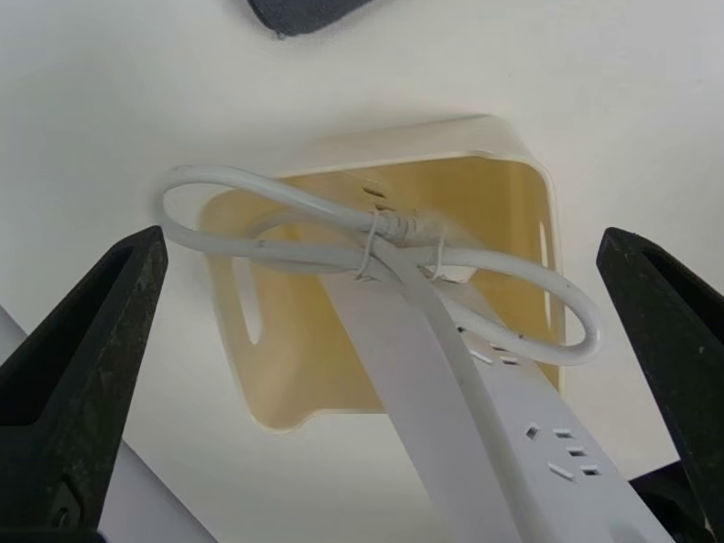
Say the depth of the spot at <391, 51>. In mm, please. Reply in plain English.
=> That's 297 mm.
Is the white box at <302, 371> in excess of 190 mm from the lens? Write 1 for yes and 0 for no.
=> 1
Which would the camera see as farther away: the spot at <716, 480> or the spot at <514, 90>? Reply in plain English.
=> I think the spot at <514, 90>.
For the spot at <544, 225> and the spot at <310, 13>, whose distance to the camera is larger? Reply in plain English.
=> The spot at <544, 225> is farther.
Range to the spot at <317, 449>? In mm, please. Reply in plain English.
=> Estimated at 396 mm.
How far into the scene is the spot at <126, 171>, counting from the camera? In mm, please. Reply in plain English.
=> Somewhere near 349 mm.
How much distance lies between the spot at <514, 90> and the white box at <302, 371>, point to point? In mm, please. Reply in plain English.
=> Somewhere around 202 mm.
